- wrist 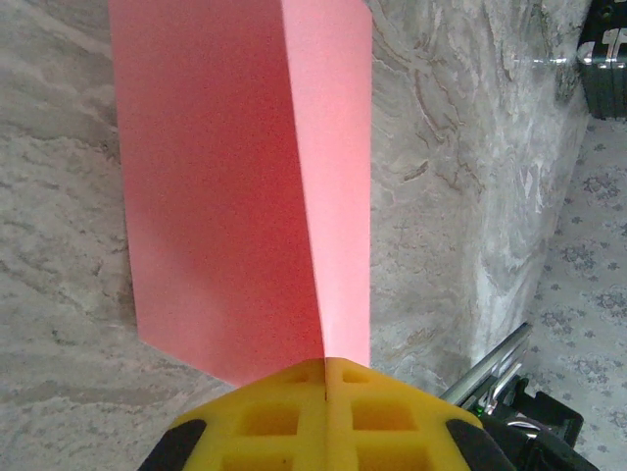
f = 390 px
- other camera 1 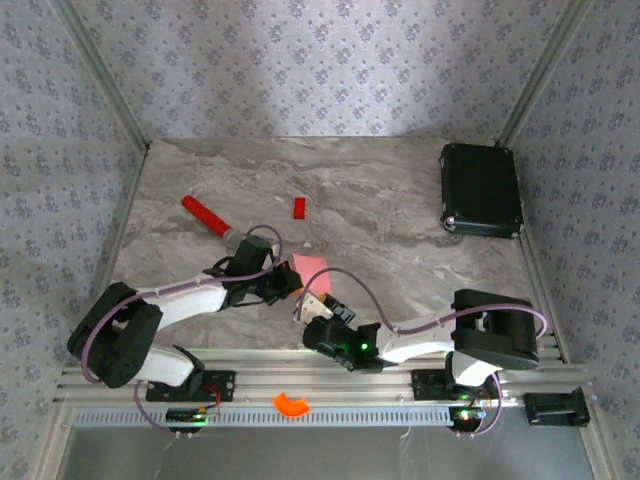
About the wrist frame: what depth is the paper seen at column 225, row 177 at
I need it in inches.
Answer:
It's roughly 3 inches from the lens.
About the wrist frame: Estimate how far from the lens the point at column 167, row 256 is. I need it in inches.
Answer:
I'd estimate 4 inches.
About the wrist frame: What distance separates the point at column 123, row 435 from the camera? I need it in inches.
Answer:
Around 4 inches.
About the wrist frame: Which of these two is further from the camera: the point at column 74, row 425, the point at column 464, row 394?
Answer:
the point at column 464, row 394
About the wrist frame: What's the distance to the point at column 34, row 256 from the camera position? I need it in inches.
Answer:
Roughly 3 inches.
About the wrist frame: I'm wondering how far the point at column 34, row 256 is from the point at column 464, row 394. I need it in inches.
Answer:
About 17 inches, straight-line.
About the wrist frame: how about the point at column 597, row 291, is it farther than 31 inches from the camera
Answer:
no
